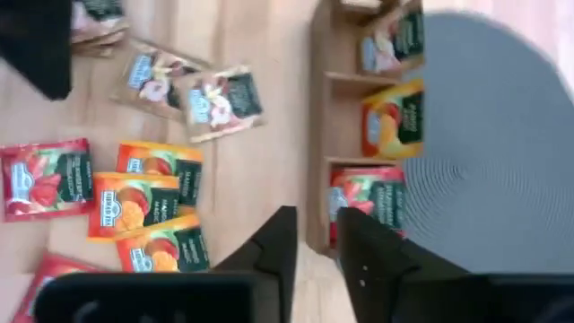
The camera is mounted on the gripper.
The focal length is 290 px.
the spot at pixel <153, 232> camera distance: 26.3 cm
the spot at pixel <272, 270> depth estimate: 6.0 cm
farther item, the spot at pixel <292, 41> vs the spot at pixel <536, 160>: the spot at pixel <536, 160>
